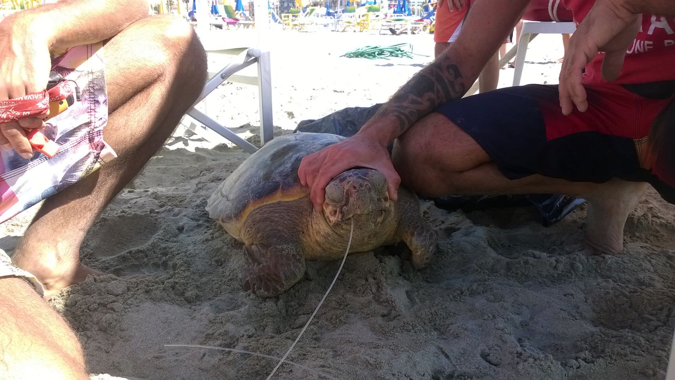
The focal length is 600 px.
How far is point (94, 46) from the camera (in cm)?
113.4
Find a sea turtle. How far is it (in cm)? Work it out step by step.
Pixel: (305, 228)
Edges: (206, 208), (432, 230)
Span in the image = √((432 - 206)² + (230 - 208)²) = 227 px
Real span ≈ 47.0 cm
Depth = focal length · real span / span in the image = 600 · 47.0 / 227 = 124.2 cm
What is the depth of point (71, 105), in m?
1.088
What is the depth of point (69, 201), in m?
1.194
